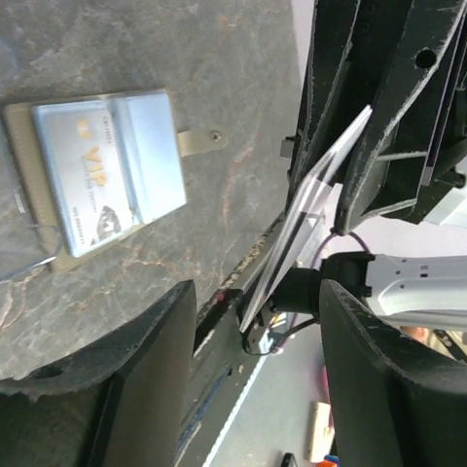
Operator: Say the depth of the credit card located at 74,124. Round it.
Robot: about 27 cm
Operator: Before I go further, how long is the credit card located at 74,124? Round it.
Robot: about 9 cm
